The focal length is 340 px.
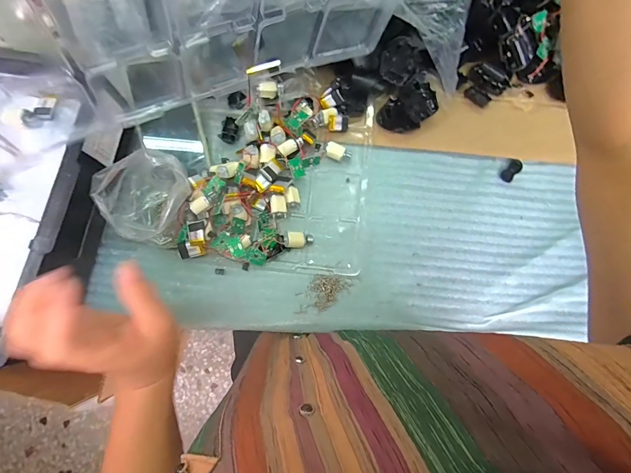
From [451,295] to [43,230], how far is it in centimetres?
47.2

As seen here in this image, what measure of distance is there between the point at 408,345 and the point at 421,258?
22.3 cm

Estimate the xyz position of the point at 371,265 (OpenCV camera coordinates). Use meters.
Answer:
(0.075, 0.038, 0.460)

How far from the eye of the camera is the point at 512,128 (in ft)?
1.704

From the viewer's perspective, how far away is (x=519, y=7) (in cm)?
51.6

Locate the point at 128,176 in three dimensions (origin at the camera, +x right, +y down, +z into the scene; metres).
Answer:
(-0.232, -0.074, 0.427)

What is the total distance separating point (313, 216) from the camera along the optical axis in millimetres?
472

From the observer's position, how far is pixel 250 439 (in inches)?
9.54

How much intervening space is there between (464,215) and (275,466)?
39.1 centimetres

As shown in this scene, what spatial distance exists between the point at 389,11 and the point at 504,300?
1.221 feet

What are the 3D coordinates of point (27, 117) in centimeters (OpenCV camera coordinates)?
(-31.6, -13.1, 37.8)

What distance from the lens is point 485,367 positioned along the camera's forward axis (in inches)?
8.60

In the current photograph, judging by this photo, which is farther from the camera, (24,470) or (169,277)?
(24,470)

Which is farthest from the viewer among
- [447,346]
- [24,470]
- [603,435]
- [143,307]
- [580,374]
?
[24,470]

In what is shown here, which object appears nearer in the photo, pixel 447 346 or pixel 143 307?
pixel 447 346

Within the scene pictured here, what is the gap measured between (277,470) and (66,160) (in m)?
0.358

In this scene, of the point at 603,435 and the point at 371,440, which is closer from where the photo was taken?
the point at 603,435

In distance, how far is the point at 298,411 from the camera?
247 millimetres

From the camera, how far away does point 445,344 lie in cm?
24.5

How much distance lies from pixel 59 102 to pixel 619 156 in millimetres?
538

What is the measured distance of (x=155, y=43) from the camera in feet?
1.441

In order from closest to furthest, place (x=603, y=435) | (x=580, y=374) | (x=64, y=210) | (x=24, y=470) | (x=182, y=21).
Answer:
(x=603, y=435) → (x=580, y=374) → (x=64, y=210) → (x=182, y=21) → (x=24, y=470)

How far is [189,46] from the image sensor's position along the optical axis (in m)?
0.444
